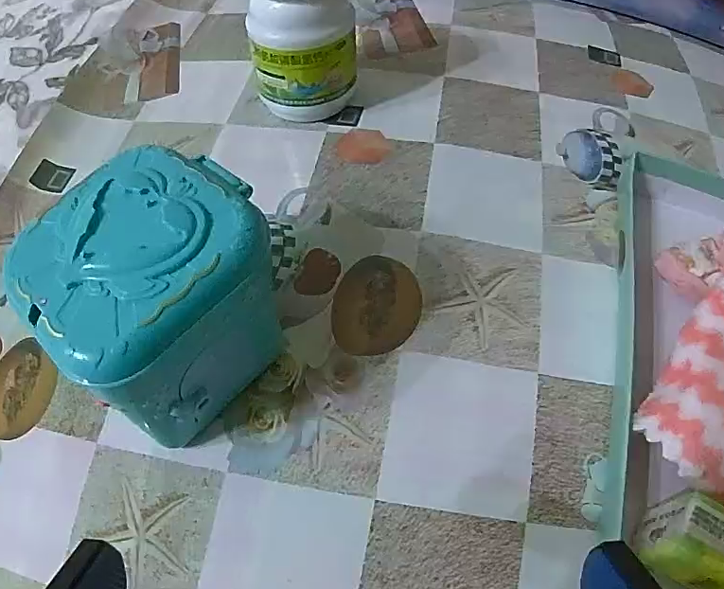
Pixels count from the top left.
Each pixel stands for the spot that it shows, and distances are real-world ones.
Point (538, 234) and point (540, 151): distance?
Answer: 6.4 centimetres
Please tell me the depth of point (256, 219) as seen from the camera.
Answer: 18.6 centimetres
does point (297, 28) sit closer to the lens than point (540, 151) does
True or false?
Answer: true
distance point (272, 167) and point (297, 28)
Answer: 7.8 centimetres
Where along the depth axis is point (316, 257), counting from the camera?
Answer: 28.0 centimetres
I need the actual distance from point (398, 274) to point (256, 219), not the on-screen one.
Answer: 10.3 centimetres
